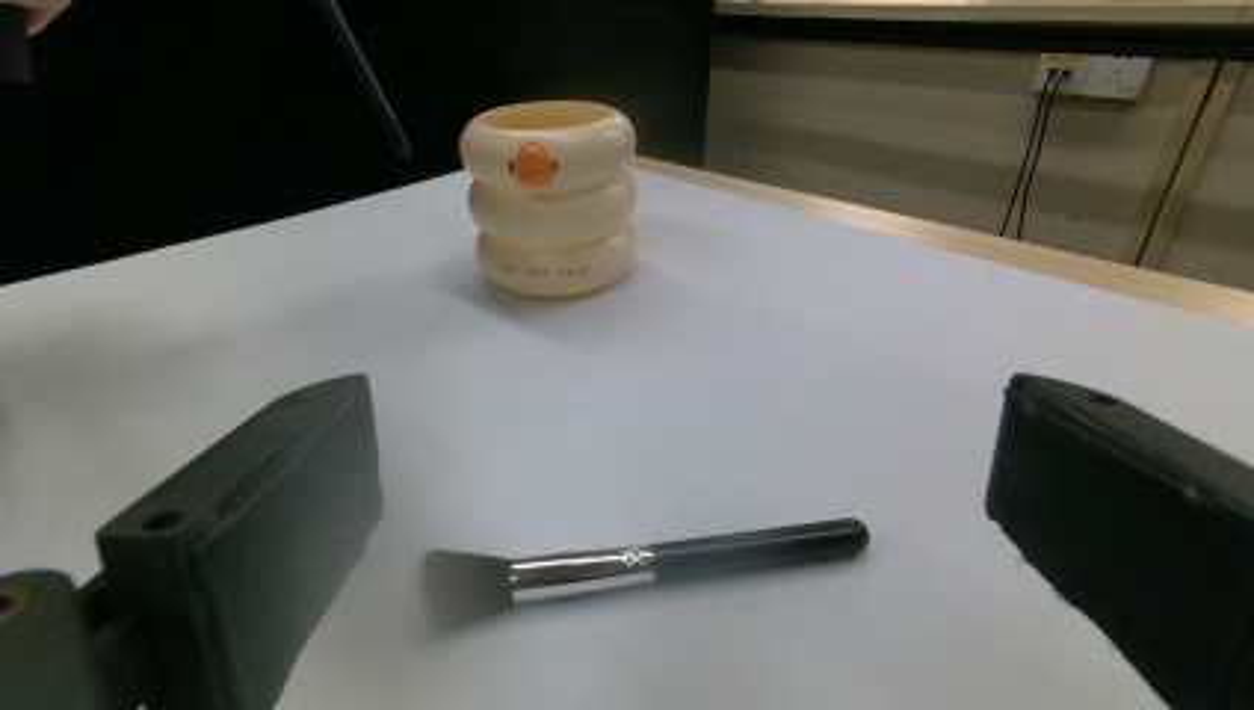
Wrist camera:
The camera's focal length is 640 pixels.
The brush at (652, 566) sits 203 millimeters from the camera.
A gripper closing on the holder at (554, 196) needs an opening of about 96 millimeters.
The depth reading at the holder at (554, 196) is 348 millimeters.
